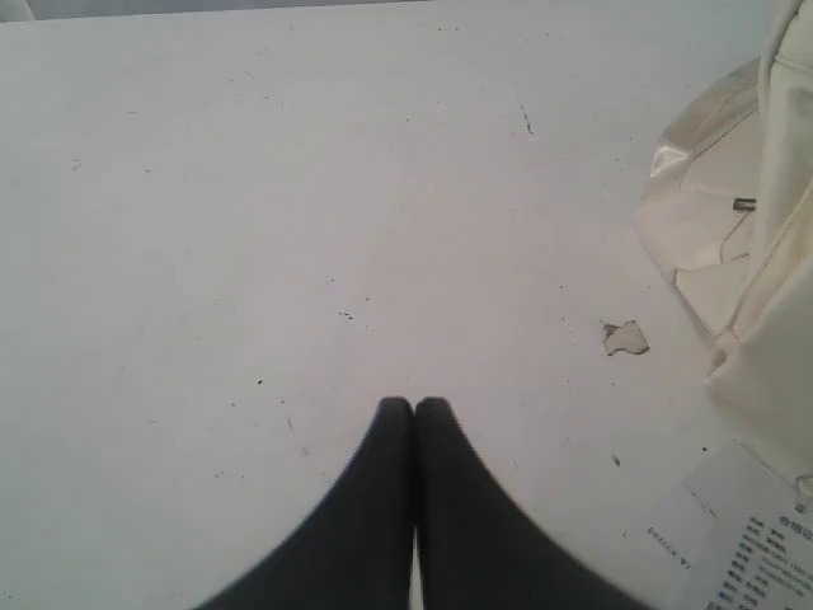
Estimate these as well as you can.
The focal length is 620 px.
(1) lateral offset of the small chip at column 623, row 336 from the gripper fingers?
Solution: For the small chip at column 623, row 336: 0.103 m to the right.
(2) How do I reposition the tool tip sideways and up or down so it's aimed at the printed label at column 750, row 540?
Solution: 0.123 m to the right and 0.097 m down.
(3) Tell me how far into the scene the printed label at column 750, row 540 sits, measured from the camera.
Solution: 0.228 m or so.
